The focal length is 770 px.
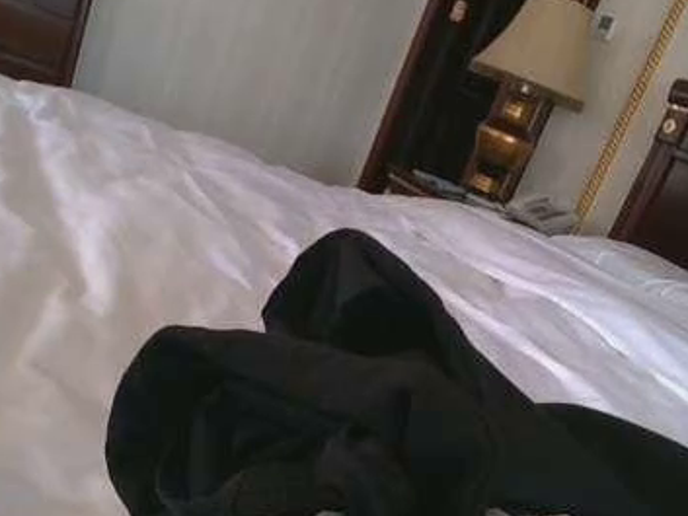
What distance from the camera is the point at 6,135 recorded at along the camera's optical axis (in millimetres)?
1033

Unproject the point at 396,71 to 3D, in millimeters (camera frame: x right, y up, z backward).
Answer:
(268, 935, -3981)

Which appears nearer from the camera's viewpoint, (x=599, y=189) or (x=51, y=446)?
(x=51, y=446)

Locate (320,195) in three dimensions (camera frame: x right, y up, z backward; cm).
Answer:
(-4.8, 12.6, -161.7)

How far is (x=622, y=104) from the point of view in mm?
2679

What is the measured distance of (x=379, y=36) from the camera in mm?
3878

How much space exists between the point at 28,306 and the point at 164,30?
311.8cm

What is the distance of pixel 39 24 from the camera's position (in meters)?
2.800

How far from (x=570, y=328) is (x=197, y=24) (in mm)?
2785

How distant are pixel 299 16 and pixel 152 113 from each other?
814mm

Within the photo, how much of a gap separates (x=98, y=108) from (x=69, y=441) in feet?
3.666

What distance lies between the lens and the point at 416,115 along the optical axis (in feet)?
12.905

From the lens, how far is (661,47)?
8.513 feet

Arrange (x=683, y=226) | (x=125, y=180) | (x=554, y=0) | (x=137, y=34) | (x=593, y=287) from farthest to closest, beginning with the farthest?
(x=137, y=34), (x=554, y=0), (x=683, y=226), (x=593, y=287), (x=125, y=180)

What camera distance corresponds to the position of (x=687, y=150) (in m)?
2.384

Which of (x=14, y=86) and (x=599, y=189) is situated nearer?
(x=14, y=86)

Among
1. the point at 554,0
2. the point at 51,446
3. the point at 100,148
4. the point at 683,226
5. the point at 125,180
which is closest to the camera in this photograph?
the point at 51,446

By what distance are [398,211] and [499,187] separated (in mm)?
1185

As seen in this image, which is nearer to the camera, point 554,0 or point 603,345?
point 603,345

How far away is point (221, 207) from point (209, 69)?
2674mm

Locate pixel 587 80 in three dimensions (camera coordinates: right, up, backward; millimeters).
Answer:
(890, 642, -2862)

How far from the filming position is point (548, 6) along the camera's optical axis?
2649 mm

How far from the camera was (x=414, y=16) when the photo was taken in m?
3.912
